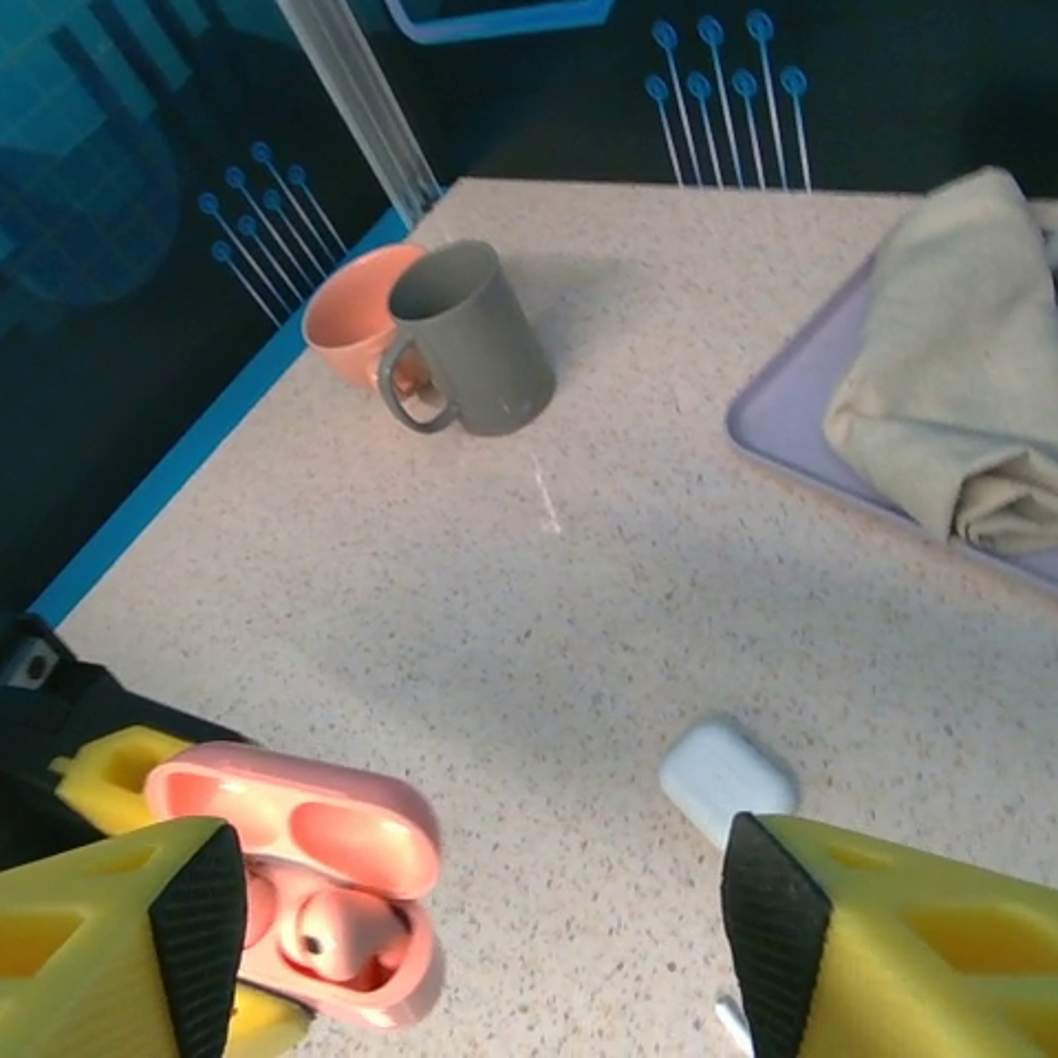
If one were laid flat on top of the other, which could completely hide the other from above, the pink earbud @ (347,931) or the beige cloth @ (959,408)?

The beige cloth.

If the photo were rotated a quarter turn counterclockwise, would the pink earbud @ (347,931) end up nearer the top or bottom?

Bottom.

Adding atmospheric haze in post, where far objects fade toward gray, which of the pink earbud @ (347,931) or the orange ceramic cup would fade more toward gray?

The orange ceramic cup.

